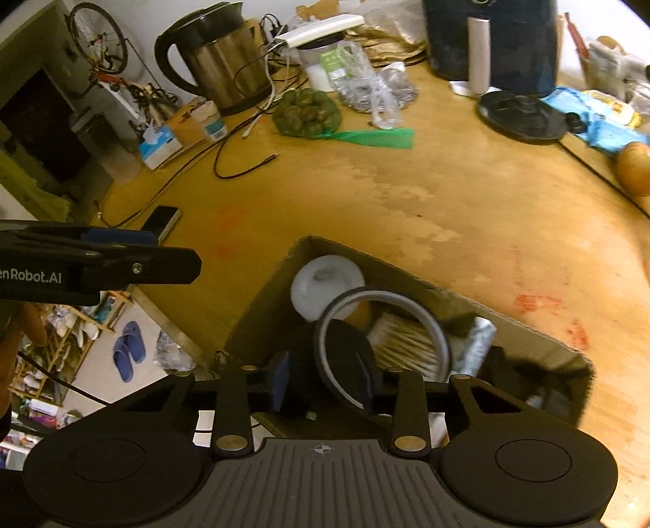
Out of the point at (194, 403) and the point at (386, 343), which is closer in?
the point at (194, 403)
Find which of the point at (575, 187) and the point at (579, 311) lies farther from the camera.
the point at (575, 187)
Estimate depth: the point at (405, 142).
14.8 in
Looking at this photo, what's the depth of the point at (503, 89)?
14.8 in
